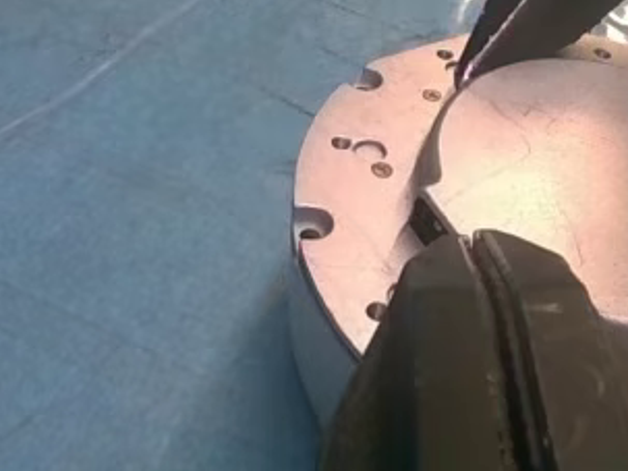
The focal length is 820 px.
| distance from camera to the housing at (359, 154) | 13cm |
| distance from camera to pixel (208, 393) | 14cm |
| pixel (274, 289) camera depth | 16cm |
